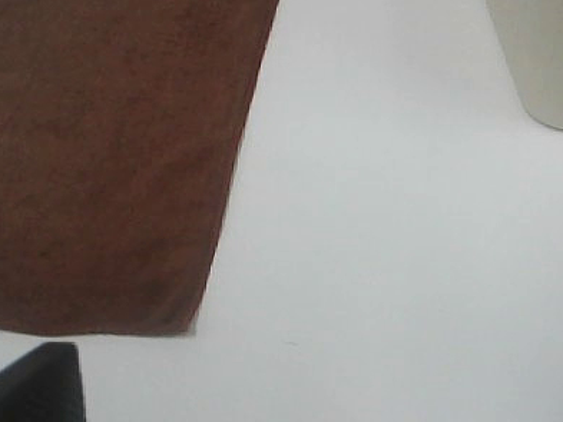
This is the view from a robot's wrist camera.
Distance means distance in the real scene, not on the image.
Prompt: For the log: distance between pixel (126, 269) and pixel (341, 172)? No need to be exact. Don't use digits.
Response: Fourteen centimetres

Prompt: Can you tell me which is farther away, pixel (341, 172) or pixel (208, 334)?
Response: Pixel (341, 172)

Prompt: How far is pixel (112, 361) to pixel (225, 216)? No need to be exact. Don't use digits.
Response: Eleven centimetres

